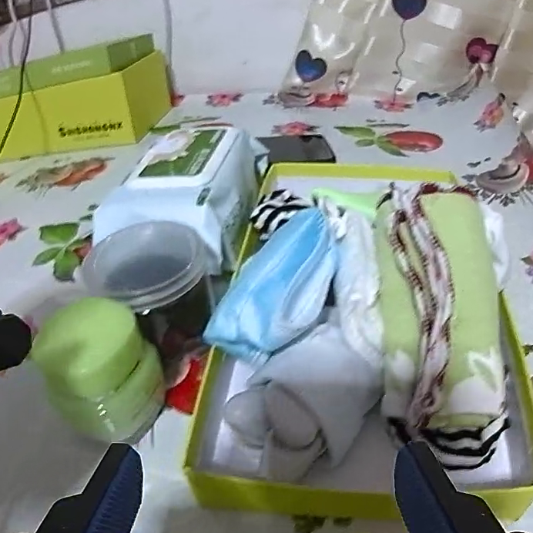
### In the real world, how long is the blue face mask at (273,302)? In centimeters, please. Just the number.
8.2

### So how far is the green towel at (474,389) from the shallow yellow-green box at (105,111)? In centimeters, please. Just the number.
52.4

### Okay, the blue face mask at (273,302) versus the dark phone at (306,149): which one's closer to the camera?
blue face mask

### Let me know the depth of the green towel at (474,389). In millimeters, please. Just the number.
185

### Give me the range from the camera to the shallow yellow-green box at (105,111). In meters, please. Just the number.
0.516

